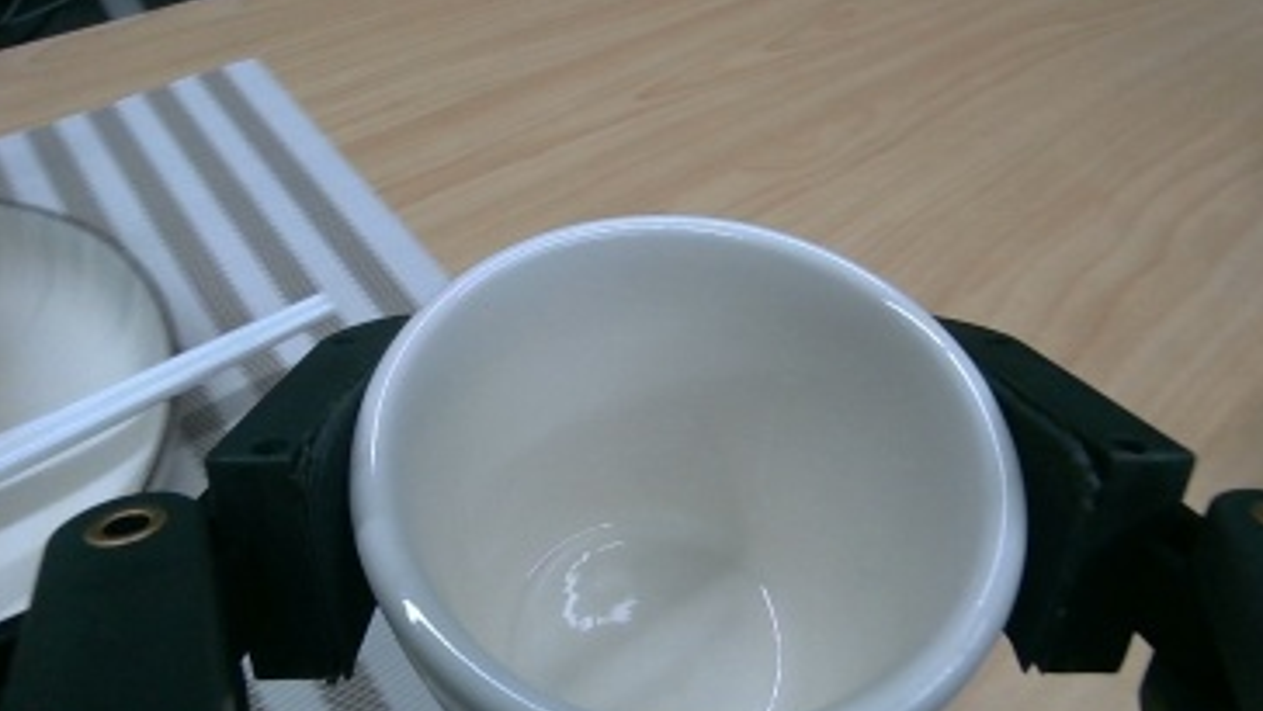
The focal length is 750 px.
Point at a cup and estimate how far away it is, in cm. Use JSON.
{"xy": [692, 511], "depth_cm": 12.3}
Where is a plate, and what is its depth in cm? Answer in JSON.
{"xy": [78, 334], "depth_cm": 22.1}
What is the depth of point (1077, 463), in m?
0.07
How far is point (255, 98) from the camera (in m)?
0.31
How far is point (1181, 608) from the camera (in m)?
0.07
